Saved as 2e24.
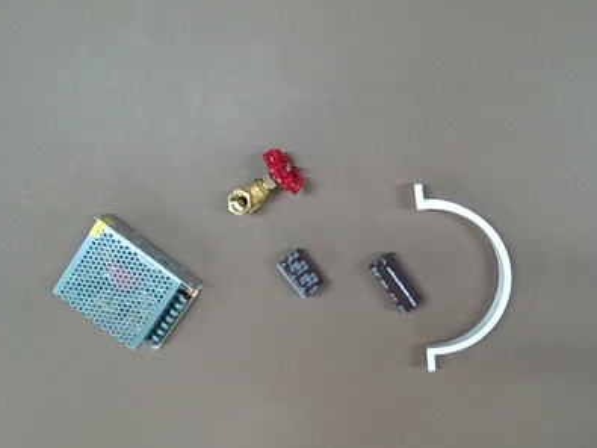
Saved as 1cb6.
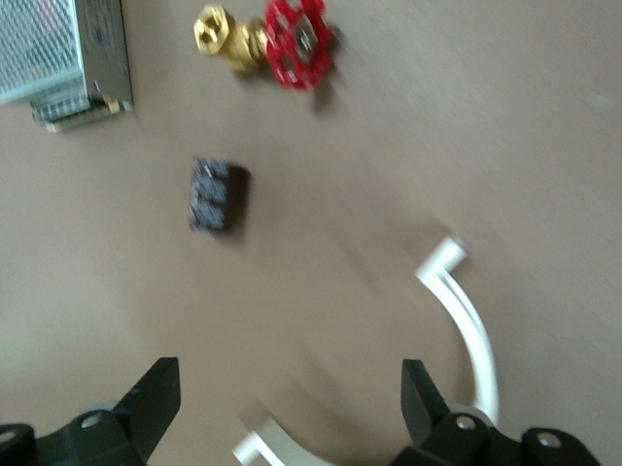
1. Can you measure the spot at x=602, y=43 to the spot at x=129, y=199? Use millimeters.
311 mm
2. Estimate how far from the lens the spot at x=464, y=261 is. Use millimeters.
203 mm
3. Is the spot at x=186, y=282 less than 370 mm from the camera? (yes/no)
yes
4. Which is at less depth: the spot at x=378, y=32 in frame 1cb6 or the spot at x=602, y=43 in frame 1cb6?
the spot at x=602, y=43 in frame 1cb6
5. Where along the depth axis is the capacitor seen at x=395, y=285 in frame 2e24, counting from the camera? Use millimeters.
601 mm
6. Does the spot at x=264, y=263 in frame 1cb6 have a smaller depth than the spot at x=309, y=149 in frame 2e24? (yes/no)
yes
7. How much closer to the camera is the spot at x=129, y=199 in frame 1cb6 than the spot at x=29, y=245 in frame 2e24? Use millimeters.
380 mm
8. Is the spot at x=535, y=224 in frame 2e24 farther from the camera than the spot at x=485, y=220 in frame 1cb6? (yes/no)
yes
